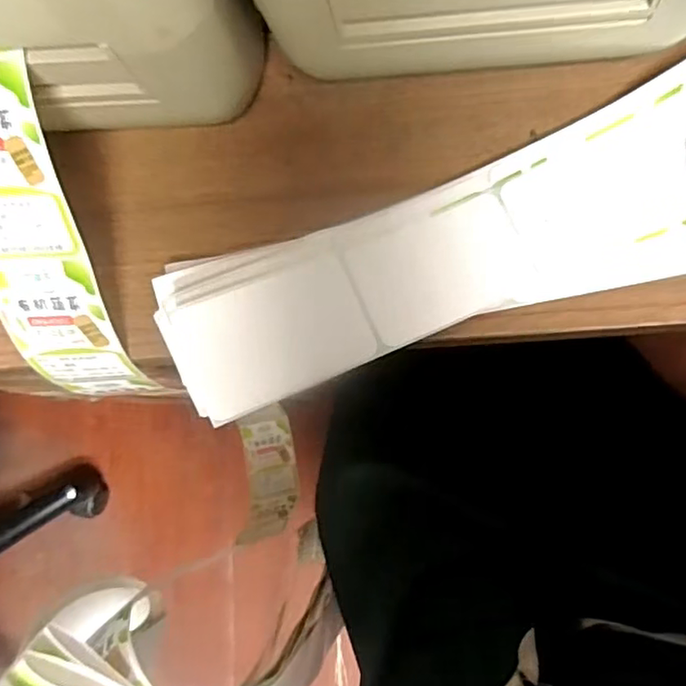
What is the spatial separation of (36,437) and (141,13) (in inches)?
41.52

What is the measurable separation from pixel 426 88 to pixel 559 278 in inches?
4.79

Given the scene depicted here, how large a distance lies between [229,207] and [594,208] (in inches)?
7.22

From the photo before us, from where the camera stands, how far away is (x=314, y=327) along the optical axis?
270mm

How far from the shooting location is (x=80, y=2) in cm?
21.7

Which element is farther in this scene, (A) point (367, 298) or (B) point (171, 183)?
(B) point (171, 183)

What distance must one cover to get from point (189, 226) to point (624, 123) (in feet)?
0.73

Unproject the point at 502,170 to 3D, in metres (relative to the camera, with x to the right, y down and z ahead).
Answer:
(0.079, -0.084, 0.286)

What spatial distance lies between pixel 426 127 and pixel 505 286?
9.2 centimetres

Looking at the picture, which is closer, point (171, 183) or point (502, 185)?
point (502, 185)

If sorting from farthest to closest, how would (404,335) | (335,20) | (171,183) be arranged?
(171,183) → (404,335) → (335,20)

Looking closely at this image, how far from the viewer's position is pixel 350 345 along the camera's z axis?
272 mm

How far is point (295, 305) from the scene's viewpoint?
10.65 inches

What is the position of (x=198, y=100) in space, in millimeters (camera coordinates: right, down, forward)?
(-63, -109, 274)

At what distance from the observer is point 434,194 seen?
290mm

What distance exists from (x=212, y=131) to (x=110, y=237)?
7.8 cm

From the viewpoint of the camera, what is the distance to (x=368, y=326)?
0.899ft

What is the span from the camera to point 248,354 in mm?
265

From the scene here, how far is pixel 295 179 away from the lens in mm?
315

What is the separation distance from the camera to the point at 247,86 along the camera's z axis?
0.30 metres

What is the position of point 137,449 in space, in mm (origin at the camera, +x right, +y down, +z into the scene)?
(-370, 195, 1123)

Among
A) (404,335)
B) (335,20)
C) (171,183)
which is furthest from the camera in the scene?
(171,183)
